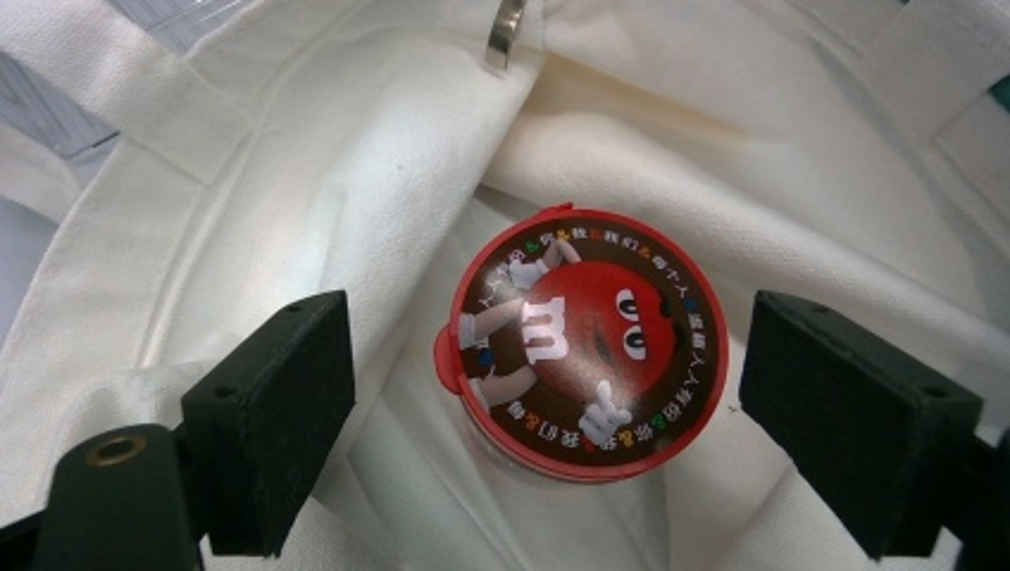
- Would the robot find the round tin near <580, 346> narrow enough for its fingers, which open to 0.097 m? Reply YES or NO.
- YES
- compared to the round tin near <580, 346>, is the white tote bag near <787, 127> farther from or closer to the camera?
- farther
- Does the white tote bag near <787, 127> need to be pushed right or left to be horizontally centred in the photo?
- left
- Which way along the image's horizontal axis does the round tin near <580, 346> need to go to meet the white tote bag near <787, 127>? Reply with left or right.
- right
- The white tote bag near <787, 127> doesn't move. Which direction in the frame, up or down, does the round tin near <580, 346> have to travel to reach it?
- up
